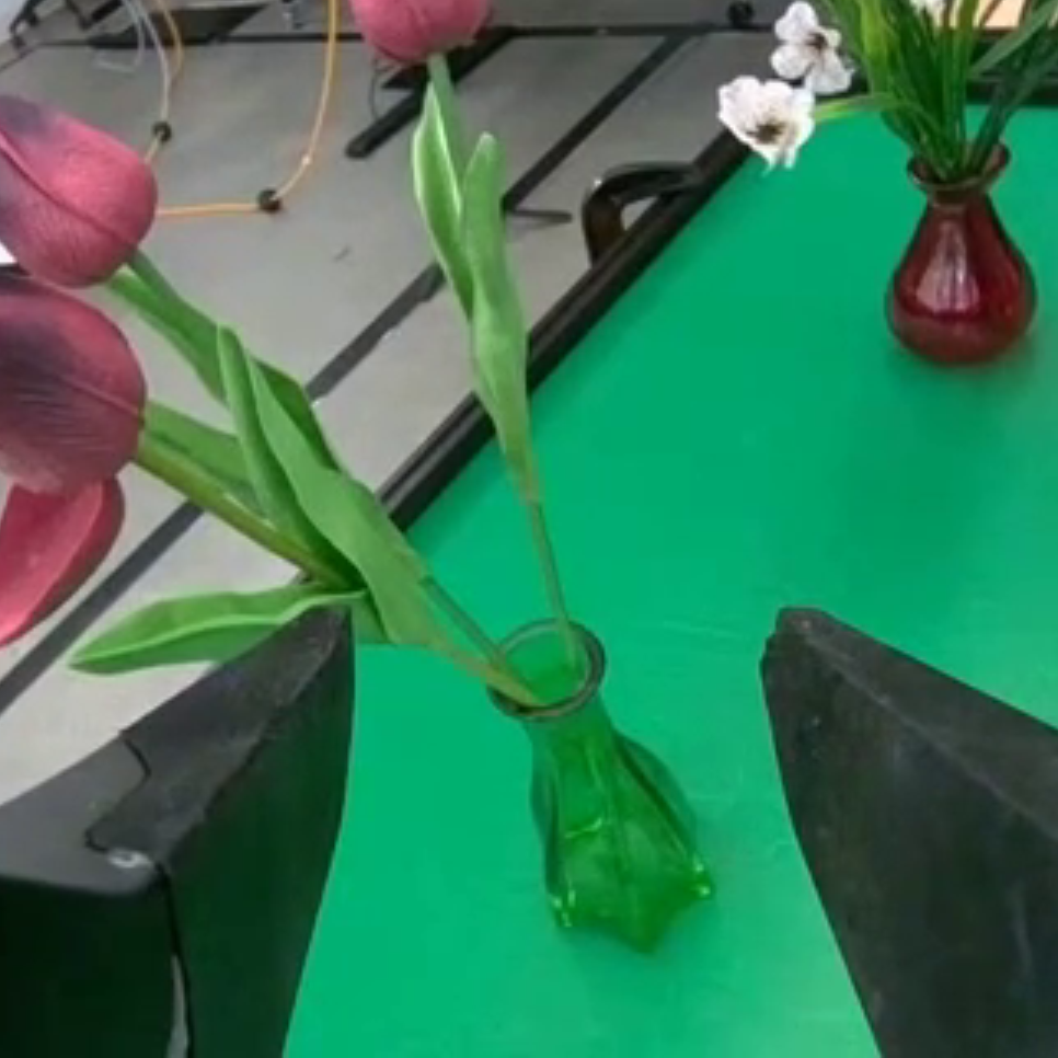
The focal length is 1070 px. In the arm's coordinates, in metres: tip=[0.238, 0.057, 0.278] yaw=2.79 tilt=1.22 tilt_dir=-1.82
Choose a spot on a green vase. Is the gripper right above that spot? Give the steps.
Green vase: pixel (602, 823)
Going straight down, the gripper lands: below the image
Error right in the image ≈ -0.018 m
Error up in the image ≈ 0.117 m
Image right, in the arm's axes = (cos(yaw), sin(yaw)) = (cos(2.79), sin(2.79)) = (-0.939, 0.344)
Image up, in the arm's axes = (-sin(yaw), cos(yaw)) = (-0.344, -0.939)
Move = error right × image right + error up × image up = -0.018 × (-0.939, 0.344) + 0.117 × (-0.344, -0.939) = (-0.023, -0.116) m
New position = tip + move = (0.238, 0.057) + (-0.023, -0.116) = (0.215, -0.059) m
Length of the move = √((-0.023)² + (-0.116)²) = 0.118 m
Lined up (within 0.02 m)? 0.118 ≥ 0.02, so no
